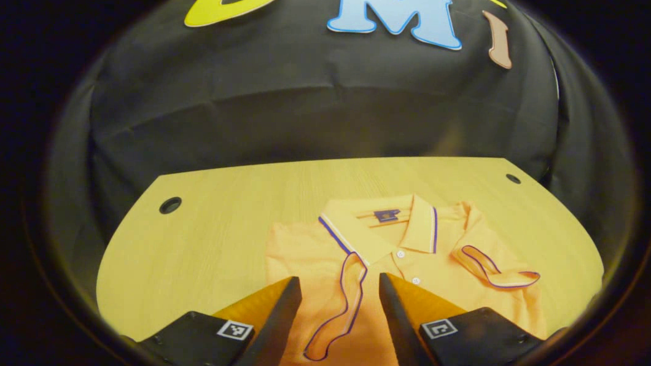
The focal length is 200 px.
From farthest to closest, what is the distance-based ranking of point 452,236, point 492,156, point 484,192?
point 492,156 > point 484,192 > point 452,236

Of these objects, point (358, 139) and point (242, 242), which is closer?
point (242, 242)

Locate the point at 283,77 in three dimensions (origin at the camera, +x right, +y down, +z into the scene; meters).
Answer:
(-0.101, -0.276, 0.387)

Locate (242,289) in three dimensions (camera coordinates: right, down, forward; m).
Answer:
(-0.094, 0.129, 0.171)

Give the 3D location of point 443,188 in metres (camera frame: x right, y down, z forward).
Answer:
(0.226, 0.011, 0.331)

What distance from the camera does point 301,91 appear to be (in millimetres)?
410

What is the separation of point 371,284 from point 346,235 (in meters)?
0.083

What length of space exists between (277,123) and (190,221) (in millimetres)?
315

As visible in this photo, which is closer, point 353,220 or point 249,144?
point 353,220

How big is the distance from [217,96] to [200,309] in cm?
48.9

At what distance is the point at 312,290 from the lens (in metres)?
0.177

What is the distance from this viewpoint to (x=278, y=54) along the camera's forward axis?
0.354 m

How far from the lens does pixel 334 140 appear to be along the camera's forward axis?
0.479m

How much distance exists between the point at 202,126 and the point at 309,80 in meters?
0.299

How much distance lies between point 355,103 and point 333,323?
0.471m

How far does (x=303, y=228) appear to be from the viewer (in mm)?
257

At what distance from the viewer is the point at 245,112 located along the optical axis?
42.3cm

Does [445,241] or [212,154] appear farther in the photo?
[212,154]

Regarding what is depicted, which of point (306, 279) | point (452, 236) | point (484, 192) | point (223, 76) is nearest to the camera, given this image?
point (306, 279)

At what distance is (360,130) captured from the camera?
18.42 inches

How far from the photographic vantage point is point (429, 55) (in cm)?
34.3

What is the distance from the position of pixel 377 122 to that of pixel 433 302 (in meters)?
0.457

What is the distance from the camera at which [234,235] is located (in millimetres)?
245
